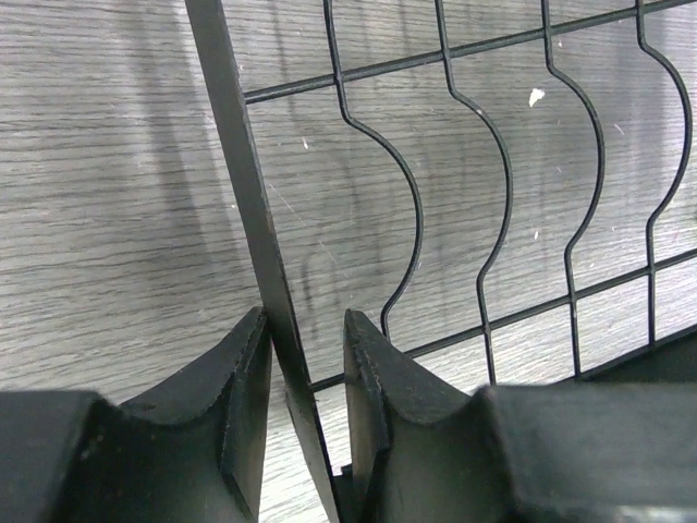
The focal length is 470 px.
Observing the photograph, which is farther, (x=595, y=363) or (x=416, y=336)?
(x=595, y=363)

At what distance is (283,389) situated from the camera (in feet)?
0.56

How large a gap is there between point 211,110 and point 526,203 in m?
0.15

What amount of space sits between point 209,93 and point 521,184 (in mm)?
145

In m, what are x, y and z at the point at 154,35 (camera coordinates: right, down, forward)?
(-0.056, -0.065, 0.131)

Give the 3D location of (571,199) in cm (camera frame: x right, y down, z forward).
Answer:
(10.9, -3.0, 24.0)

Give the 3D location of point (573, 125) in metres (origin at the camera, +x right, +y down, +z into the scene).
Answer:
(0.107, -0.065, 0.232)

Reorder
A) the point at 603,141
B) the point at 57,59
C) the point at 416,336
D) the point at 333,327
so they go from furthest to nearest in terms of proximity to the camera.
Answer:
the point at 603,141, the point at 416,336, the point at 333,327, the point at 57,59

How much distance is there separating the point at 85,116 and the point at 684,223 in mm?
327

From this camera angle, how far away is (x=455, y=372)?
217 mm

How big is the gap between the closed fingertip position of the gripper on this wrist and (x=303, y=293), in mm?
23

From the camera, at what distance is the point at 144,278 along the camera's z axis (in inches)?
5.52

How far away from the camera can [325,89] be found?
0.531 ft

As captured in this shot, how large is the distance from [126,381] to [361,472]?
8.1 centimetres

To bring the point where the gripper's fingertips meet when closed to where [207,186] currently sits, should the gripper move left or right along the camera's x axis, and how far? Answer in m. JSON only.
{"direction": "left", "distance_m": 0.032}

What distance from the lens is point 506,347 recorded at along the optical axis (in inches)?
9.13

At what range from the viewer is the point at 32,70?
0.385 ft

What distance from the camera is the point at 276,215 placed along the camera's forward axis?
16.0cm

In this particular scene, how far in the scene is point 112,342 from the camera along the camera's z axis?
13.8cm

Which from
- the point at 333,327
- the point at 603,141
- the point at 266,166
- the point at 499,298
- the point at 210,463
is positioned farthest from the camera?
the point at 603,141

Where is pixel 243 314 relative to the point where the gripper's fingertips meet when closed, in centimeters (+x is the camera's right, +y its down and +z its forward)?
(-2.3, -0.1, 1.0)

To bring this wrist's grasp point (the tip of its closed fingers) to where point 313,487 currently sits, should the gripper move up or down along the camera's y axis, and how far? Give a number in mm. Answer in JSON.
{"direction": "down", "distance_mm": 71}

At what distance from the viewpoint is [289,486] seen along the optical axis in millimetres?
180

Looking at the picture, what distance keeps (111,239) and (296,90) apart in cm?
7.6

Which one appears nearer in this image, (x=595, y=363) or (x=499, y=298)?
(x=499, y=298)

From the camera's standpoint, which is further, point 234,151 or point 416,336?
point 416,336

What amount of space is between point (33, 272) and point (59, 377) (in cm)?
3.2
